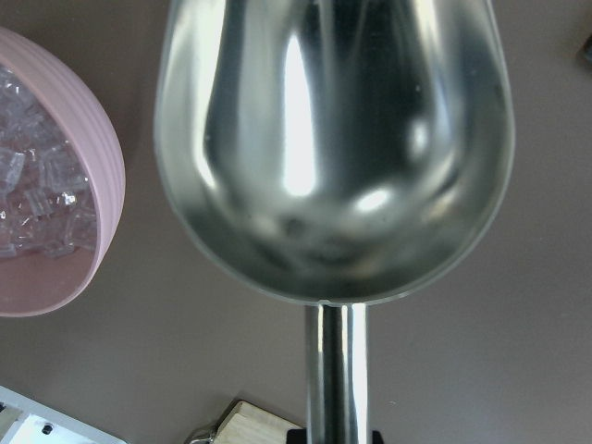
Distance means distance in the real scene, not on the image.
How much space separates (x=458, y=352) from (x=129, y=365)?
0.33m

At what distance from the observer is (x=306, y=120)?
11.1cm

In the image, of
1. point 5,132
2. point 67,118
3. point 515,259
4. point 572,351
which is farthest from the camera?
point 572,351

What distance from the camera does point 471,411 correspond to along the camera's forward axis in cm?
41.7

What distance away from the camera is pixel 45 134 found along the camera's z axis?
10.66 inches

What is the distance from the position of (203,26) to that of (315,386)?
3.80 inches

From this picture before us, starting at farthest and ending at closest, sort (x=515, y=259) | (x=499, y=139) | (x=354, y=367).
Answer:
(x=515, y=259) > (x=499, y=139) > (x=354, y=367)

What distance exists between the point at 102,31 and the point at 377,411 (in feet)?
1.36

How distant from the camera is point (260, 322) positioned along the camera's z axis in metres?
0.40

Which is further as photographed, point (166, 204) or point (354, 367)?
point (166, 204)

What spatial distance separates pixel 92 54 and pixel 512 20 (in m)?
0.28

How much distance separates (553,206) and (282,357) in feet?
0.88

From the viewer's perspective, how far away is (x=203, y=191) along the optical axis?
11.1 centimetres

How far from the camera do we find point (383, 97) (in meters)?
0.12

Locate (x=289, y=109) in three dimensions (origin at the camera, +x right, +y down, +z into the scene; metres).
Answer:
(-0.002, -0.029, 0.110)

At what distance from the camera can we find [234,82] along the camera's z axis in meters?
0.11

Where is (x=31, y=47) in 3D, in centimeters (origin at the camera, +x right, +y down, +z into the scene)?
(-14.9, -9.7, 23.9)

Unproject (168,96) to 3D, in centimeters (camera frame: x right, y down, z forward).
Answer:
(-3.2, -3.1, 10.8)

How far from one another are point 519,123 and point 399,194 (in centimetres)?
21.5

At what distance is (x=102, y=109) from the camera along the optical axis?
0.28 m

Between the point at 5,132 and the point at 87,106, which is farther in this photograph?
the point at 5,132

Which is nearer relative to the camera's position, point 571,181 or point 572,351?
point 571,181

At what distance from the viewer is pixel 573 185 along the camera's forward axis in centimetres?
29.6
